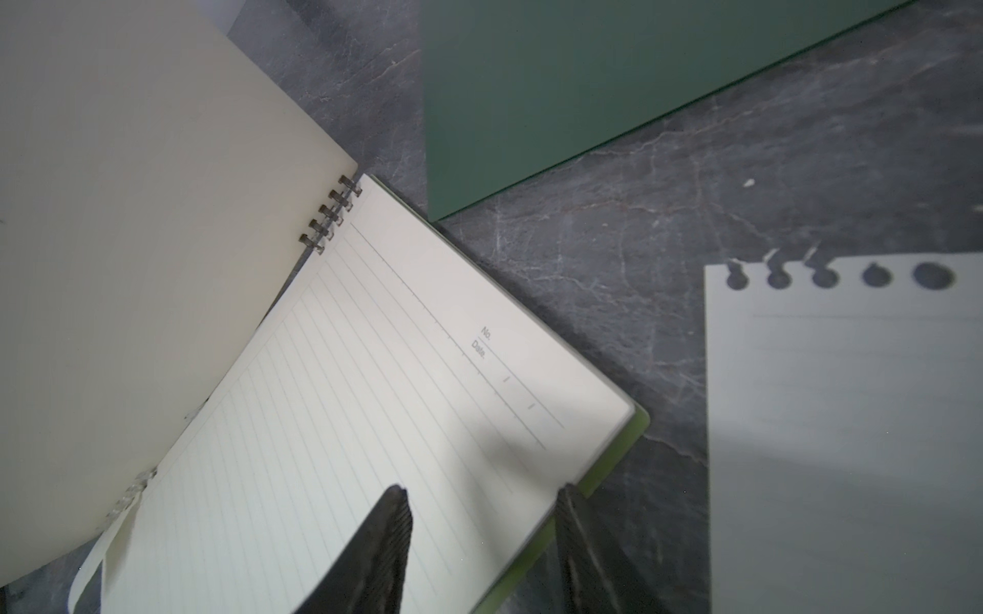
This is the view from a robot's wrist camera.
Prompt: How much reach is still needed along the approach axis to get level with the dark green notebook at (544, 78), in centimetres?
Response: 13

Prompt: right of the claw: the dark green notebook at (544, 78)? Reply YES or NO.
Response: YES

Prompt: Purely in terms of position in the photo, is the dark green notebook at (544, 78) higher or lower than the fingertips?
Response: higher

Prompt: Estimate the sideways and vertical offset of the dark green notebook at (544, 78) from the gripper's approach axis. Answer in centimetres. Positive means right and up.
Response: (3, 11)

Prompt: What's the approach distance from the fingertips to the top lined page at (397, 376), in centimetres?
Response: 5

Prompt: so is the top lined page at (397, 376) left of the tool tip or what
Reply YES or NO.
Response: YES

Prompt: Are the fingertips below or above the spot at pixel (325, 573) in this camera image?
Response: above

